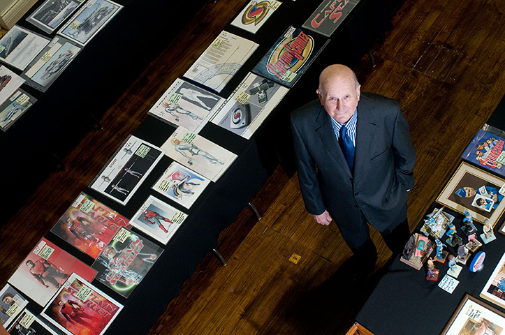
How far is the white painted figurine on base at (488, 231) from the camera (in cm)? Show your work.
Endpoints: (484, 220), (492, 241)
Real size ≈ 12.6 cm
Size in pixels = sqrt((492 - 484)^2 + (241 - 220)^2) = 22 px
Focal length ≈ 510 px
Depth = focal length * real size / size in pixels = 510 * 12.6 / 22 = 292.1 cm
